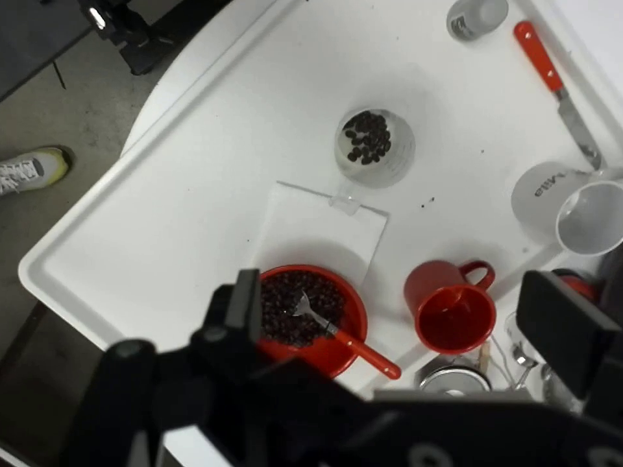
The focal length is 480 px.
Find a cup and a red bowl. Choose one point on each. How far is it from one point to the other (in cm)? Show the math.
Cup: at (451, 305), depth ≈ 60.5 cm
Red bowl: at (327, 354), depth ≈ 62.8 cm
Difference across the image ≈ 17.0 cm
Depth difference = 62.8 − 60.5 = 2.3 cm
Straight-line distance = √(difference across the image² + depth difference²) = √(17.0² + 2.3²) = 17.2 cm
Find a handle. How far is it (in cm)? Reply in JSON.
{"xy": [529, 41], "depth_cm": 51.3}
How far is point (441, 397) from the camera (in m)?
0.099
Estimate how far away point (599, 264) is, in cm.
60.7
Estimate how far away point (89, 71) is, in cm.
129.3
